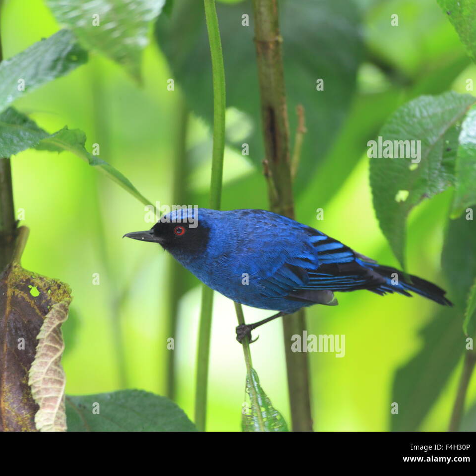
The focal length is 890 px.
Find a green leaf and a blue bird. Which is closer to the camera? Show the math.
Green leaf: at (405, 172), depth ≈ 33.5 cm
Blue bird: at (274, 260), depth ≈ 38.9 cm
Depths: 33.5 < 38.9
Closer: green leaf
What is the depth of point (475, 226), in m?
0.389
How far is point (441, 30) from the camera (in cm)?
51.9
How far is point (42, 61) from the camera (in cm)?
30.5
